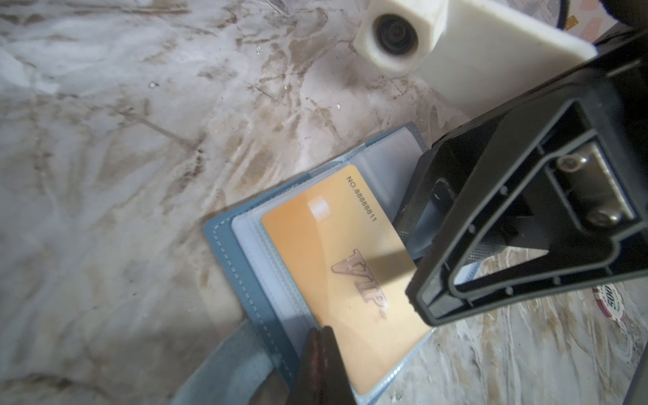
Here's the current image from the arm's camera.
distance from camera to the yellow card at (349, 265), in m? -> 0.105m.
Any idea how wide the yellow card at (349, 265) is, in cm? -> 5.3cm
